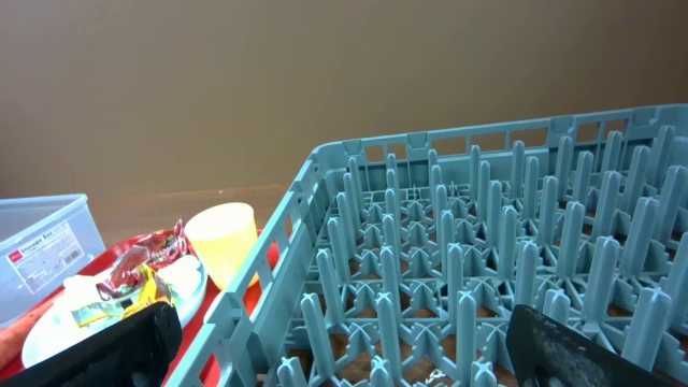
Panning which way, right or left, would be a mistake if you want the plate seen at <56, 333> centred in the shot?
Right.
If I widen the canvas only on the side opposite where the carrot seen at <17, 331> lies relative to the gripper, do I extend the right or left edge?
Right.
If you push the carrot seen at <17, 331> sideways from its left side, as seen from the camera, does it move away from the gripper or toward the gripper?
Toward the gripper.
